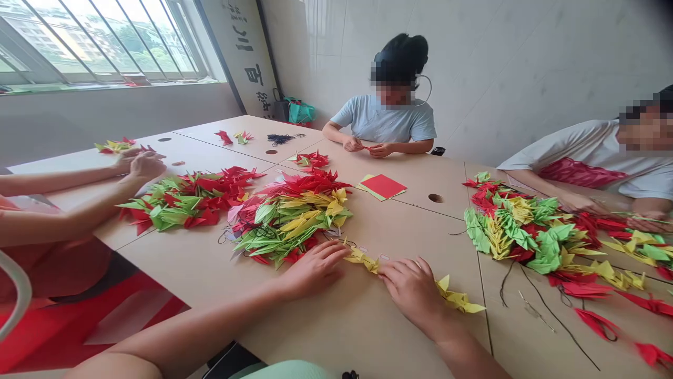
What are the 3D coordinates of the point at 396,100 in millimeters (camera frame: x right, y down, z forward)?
(295, -536, 743)

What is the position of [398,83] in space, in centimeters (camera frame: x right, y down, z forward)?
(28.6, -60.5, 70.7)

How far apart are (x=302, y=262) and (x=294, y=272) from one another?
23mm

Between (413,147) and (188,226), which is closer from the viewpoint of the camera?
(188,226)

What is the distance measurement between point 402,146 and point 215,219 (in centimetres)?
79.8

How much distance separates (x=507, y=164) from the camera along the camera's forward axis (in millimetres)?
771

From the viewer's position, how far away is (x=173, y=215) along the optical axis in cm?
40.5

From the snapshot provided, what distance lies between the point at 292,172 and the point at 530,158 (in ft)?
3.295

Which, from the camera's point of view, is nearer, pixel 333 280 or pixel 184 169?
pixel 333 280

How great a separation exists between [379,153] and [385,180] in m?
0.188

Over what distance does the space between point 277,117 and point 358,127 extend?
143.9cm

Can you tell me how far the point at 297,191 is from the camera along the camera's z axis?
15.78 inches

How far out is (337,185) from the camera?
51.2 centimetres

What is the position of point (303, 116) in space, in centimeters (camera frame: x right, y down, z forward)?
(-31.0, -108.8, 184.9)

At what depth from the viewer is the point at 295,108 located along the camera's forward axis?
1792mm

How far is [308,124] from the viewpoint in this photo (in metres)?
2.013

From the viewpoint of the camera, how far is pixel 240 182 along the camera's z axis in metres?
0.527

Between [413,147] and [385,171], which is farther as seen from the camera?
[413,147]

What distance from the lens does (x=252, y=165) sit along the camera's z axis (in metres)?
0.664

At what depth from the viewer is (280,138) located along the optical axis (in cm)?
87.4

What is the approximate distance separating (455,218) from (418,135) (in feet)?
1.912

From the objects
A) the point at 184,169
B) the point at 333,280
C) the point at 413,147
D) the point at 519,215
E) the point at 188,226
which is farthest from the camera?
the point at 413,147

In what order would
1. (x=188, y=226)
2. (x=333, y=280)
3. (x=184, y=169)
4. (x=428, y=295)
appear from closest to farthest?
1. (x=428, y=295)
2. (x=333, y=280)
3. (x=188, y=226)
4. (x=184, y=169)
